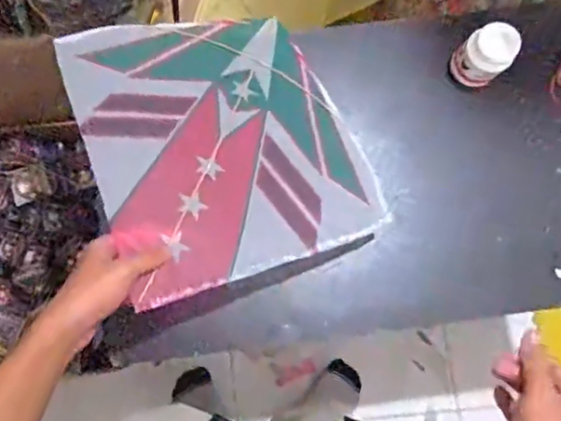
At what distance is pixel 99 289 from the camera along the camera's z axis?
54.5 centimetres

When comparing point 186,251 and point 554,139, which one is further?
point 554,139

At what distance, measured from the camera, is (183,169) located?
656 mm

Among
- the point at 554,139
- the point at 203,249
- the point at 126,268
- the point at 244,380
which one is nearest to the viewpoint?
the point at 126,268

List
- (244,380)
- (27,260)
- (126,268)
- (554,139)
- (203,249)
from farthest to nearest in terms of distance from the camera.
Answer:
1. (244,380)
2. (27,260)
3. (554,139)
4. (203,249)
5. (126,268)

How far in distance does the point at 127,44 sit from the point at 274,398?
0.945 m

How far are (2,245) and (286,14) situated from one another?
90.2 cm

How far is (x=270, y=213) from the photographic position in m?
0.692

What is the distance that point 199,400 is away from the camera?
1.392 meters

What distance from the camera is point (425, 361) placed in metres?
1.544

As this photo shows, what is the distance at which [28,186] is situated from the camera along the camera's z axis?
102.1cm

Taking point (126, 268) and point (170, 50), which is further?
point (170, 50)

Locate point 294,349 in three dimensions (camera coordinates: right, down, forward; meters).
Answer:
(0.028, 0.310, 1.427)

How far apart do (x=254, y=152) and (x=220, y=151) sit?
4.5 cm

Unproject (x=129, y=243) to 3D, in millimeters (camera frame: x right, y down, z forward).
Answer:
(-148, 33, 594)

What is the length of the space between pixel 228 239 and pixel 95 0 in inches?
14.23

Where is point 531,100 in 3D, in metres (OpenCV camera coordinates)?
(0.333, -0.150, 0.863)

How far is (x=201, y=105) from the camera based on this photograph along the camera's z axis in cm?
71.0

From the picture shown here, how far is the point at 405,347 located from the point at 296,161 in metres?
0.956

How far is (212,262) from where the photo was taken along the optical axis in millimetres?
632

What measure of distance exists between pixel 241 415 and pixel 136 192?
2.990ft

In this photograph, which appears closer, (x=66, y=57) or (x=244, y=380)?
(x=66, y=57)

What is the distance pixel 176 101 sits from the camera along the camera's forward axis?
27.61 inches
